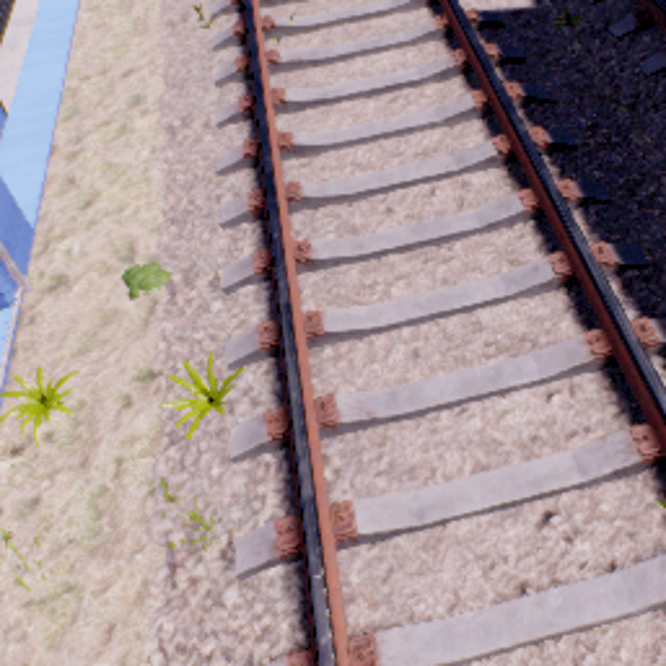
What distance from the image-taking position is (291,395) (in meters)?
5.18

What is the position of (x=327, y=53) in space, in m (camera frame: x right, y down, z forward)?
(-0.02, -2.89, 8.41)

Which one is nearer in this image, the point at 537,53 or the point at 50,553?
the point at 50,553

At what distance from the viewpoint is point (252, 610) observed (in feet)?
15.3

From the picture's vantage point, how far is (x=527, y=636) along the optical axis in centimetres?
415

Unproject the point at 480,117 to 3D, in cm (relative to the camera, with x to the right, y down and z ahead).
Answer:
(136, -196, 727)

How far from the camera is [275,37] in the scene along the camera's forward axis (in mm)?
8957

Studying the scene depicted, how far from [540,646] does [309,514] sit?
4.50 feet

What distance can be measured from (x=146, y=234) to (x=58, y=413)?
1833mm

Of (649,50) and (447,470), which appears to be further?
(649,50)

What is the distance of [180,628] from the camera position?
4.78 m

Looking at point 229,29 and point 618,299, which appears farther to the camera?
point 229,29

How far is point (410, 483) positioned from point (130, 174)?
441 cm

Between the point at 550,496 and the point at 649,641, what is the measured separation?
3.05 ft

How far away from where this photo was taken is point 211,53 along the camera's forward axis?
9039 millimetres

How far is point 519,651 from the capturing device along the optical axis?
4.17 meters

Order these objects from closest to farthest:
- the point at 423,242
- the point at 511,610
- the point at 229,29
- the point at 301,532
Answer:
the point at 511,610
the point at 301,532
the point at 423,242
the point at 229,29

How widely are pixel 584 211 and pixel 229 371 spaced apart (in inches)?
114

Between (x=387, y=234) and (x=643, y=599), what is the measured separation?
10.8ft

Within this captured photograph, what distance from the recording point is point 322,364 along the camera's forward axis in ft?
18.7

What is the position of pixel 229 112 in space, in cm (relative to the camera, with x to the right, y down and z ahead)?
(-93, -210, 792)

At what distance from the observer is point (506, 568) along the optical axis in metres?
4.47

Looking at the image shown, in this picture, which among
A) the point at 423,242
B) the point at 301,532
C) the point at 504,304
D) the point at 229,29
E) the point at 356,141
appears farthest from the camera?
the point at 229,29
